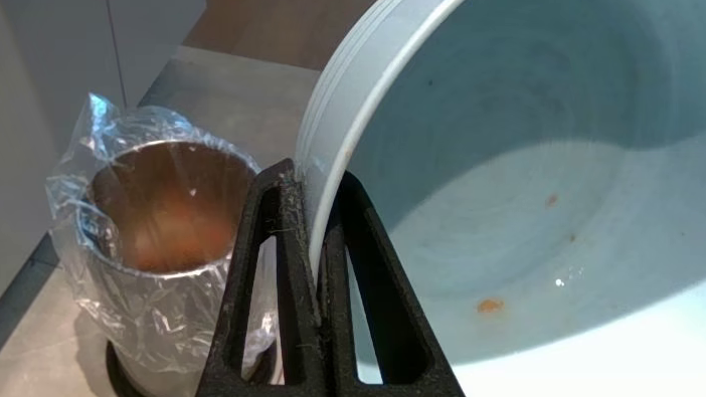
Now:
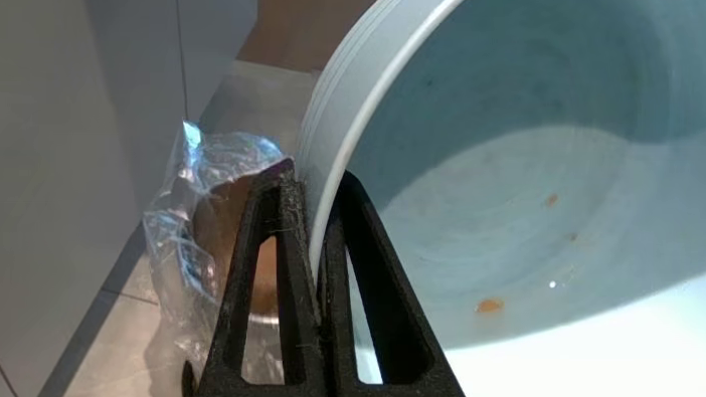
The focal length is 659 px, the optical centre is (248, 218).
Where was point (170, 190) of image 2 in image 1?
[72, 156]
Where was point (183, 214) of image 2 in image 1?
[84, 179]
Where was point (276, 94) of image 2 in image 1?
[226, 80]
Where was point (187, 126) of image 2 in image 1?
[94, 96]
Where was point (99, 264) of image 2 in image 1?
[24, 234]
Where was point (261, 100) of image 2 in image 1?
[210, 85]
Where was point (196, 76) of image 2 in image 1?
[133, 59]
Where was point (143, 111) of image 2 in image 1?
[69, 88]
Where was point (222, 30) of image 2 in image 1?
[162, 15]
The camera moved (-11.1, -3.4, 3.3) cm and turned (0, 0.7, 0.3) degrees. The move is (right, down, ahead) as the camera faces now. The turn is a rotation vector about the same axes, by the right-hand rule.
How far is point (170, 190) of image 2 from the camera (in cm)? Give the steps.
Match in image 1: (72, 156)
Lens distortion: small
With the camera's turn undone = (72, 156) rotated by (0, -0.7, -0.3) degrees = (63, 157)
Shift in x = 63 - 170 = -107 px
Pixels from centre = 63 - 248 = -185 px
Depth = (focal length * move right - pixels from centre * move ahead) / shift = (659 * (-11.1) - (-185) * 3.3) / (-107) = (-7314.9 - (-610.5)) / (-107) = -6704.4 / (-107) = 62.7 cm
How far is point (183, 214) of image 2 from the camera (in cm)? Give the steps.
Match in image 1: (84, 179)
Lens distortion: small
With the camera's turn undone = (84, 179) rotated by (0, -0.7, -0.3) degrees = (75, 180)
Shift in x = 75 - 183 = -108 px
Pixels from centre = 75 - 248 = -173 px
Depth = (focal length * move right - pixels from centre * move ahead) / shift = (659 * (-11.1) - (-173) * 3.3) / (-108) = (-7314.9 - (-570.9)) / (-108) = -6744 / (-108) = 62.4 cm
